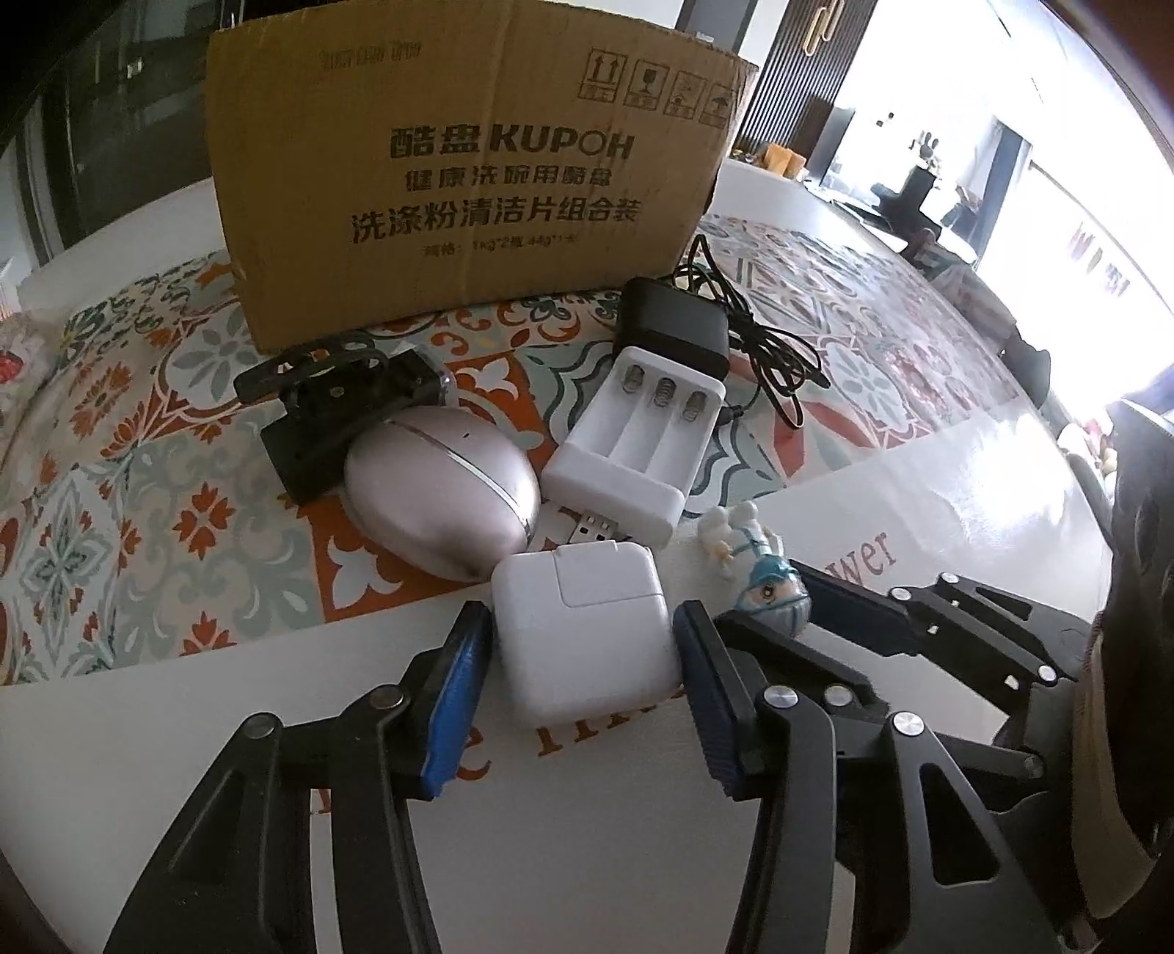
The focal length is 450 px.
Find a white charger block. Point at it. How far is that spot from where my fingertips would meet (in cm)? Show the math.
Where the fingertips would meet: pixel (581, 616), depth ≈ 13.1 cm
White charger block: pixel (625, 465), depth ≈ 15.6 cm
Forward = object depth - fingertip depth = 15.6 - 13.1 = 2.5 cm
Right of the fingertips ≈ 1.5 cm
Down from the fingertips ≈ -4.6 cm
Straight-line distance = sqrt(forward^2 + right^2 + down^2) = sqrt(2.5^2 + 1.5^2 + (-4.6)^2) = 5.4 cm
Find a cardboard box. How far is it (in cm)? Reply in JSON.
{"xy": [409, 157], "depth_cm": 11.9}
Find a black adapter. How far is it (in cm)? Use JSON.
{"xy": [682, 326], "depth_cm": 18.3}
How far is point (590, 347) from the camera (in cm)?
20.4
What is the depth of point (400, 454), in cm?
11.8
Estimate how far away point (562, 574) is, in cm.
10.9
